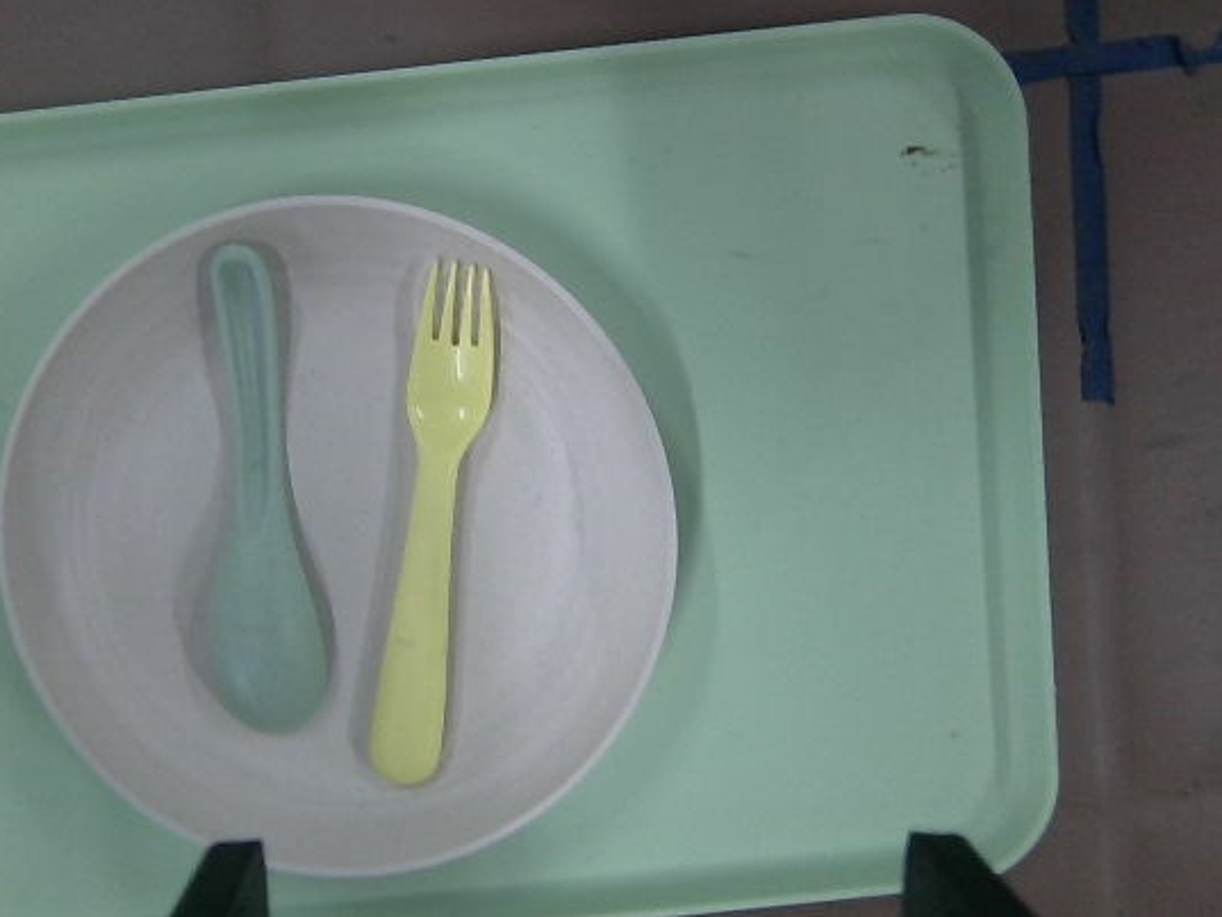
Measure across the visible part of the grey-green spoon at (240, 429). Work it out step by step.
Physical size: about 15.0 cm
Edges: (218, 248), (278, 731)
Size in the image = sqrt((278 - 218)^2 + (731 - 248)^2) = 487 px
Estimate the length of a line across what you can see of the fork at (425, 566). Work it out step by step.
Physical size: about 16.3 cm
Edges: (397, 781), (466, 264)
Size in the image = sqrt((466 - 397)^2 + (781 - 264)^2) = 522 px
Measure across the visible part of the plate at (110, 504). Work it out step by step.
Physical size: about 20.1 cm
Edges: (13, 420), (657, 646)
Size in the image = sqrt((657 - 13)^2 + (646 - 420)^2) = 683 px
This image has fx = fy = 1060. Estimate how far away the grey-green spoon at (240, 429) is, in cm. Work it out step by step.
Distance = focal length * physical size / size in the image = 1060 * 15.0 / 487 = 32.6 cm
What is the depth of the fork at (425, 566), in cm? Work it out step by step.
Distance = focal length * physical size / size in the image = 1060 * 16.3 / 522 = 33.1 cm
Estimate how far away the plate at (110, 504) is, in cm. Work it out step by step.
Distance = focal length * physical size / size in the image = 1060 * 20.1 / 683 = 31.2 cm
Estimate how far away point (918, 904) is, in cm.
14.0
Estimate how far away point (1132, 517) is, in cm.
33.5
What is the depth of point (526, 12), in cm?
31.5
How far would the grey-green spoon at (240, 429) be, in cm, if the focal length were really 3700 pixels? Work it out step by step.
Distance = focal length * physical size / size in the image = 3700 * 15.0 / 487 = 114.0 cm
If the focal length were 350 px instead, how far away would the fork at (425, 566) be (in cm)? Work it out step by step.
Distance = focal length * physical size / size in the image = 350 * 16.3 / 522 = 10.9 cm
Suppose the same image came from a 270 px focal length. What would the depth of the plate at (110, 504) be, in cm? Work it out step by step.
Distance = focal length * physical size / size in the image = 270 * 20.1 / 683 = 7.9 cm
